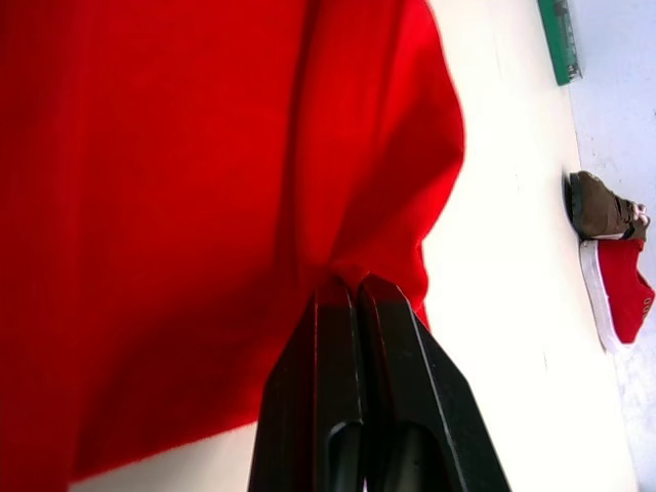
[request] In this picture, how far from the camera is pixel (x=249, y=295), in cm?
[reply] 9.9 centimeters
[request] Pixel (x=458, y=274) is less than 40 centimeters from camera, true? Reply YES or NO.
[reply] YES
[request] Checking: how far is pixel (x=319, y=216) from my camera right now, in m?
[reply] 0.117 meters
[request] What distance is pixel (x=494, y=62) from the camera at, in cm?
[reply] 31.6 centimeters
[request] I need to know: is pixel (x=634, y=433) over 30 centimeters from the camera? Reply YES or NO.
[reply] YES
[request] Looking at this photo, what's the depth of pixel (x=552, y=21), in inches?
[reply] 20.9 inches
